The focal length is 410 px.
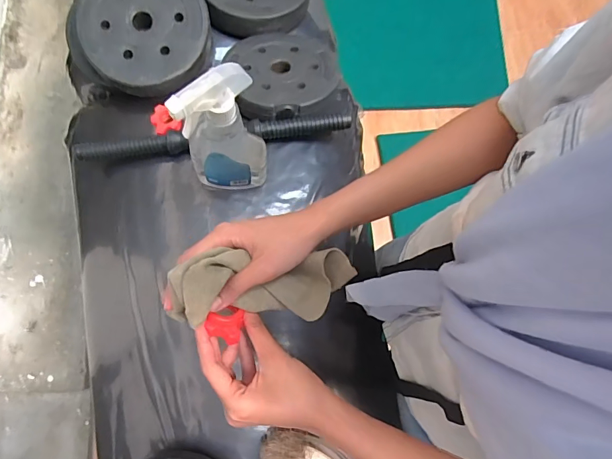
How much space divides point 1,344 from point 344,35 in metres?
1.541

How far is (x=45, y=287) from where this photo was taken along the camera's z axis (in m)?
1.096

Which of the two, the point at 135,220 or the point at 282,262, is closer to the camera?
the point at 282,262

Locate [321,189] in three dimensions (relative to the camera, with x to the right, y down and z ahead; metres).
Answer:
(0.020, -0.055, 0.621)

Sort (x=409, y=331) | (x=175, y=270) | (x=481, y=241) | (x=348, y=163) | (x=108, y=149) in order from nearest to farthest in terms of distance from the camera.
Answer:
(x=481, y=241) → (x=175, y=270) → (x=409, y=331) → (x=108, y=149) → (x=348, y=163)

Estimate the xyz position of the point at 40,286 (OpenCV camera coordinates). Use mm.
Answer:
(-765, 165, 1100)

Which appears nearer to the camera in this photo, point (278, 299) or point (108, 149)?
point (278, 299)

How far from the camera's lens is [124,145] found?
1.880ft

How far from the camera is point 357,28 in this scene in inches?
65.34

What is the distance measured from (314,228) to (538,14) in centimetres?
176.4

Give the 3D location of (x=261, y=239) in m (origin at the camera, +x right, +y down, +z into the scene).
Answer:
(-0.037, 0.009, 0.322)

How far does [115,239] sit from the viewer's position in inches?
22.57

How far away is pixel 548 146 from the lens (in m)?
0.225

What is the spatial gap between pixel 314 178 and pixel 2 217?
103.5 centimetres

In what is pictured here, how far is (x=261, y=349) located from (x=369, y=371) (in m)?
0.357

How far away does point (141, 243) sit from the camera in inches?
22.69

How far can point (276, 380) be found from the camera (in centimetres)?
30.5

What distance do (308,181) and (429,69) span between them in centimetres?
151.3

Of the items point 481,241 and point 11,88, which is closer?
point 481,241

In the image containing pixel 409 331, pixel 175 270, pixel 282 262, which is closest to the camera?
pixel 175 270

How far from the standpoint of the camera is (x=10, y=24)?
127.5cm

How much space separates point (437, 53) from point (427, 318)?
5.755 feet

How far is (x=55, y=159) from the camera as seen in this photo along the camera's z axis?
1187 millimetres
